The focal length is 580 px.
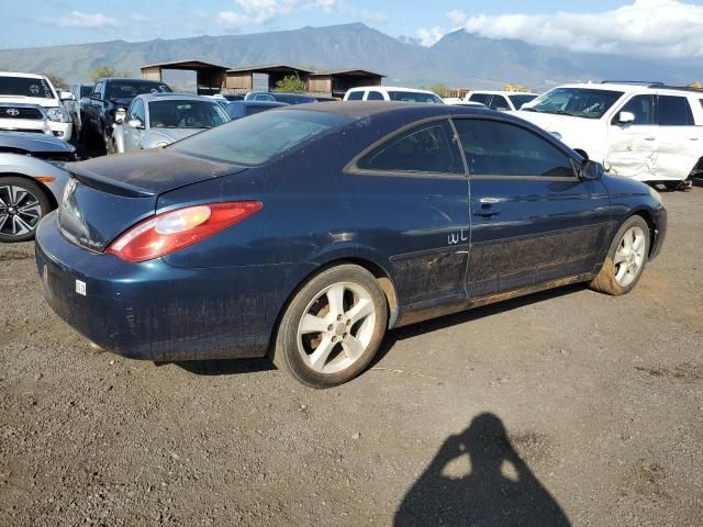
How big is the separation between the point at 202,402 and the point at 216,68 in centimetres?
3971

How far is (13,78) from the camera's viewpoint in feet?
42.1

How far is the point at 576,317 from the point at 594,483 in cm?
221

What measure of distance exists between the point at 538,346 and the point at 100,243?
294cm

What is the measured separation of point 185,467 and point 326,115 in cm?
219

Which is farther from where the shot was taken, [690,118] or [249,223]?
[690,118]

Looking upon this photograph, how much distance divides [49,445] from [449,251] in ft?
7.74

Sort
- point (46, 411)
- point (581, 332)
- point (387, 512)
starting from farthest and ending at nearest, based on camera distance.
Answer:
point (581, 332)
point (46, 411)
point (387, 512)

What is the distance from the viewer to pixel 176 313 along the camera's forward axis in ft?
8.84

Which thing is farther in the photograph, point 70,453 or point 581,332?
point 581,332

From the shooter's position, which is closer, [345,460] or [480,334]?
[345,460]

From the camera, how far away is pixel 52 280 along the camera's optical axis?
9.74 feet

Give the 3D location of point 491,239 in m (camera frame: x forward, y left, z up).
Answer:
(3.79, -0.91, 0.15)

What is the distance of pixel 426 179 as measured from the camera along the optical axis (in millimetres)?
3521

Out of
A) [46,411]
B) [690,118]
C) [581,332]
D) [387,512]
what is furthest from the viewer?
[690,118]

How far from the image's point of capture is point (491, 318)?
4535 mm

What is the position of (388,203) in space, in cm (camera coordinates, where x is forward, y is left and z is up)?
(329, -21, 34)

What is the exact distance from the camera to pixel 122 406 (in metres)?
3.02

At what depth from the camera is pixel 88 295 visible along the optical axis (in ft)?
8.82

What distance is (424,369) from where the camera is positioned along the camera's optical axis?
365 cm

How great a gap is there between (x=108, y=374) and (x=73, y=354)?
37 centimetres

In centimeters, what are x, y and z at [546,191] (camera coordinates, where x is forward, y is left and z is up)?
(418, -140, 52)

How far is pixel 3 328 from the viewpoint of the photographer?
3.82 m
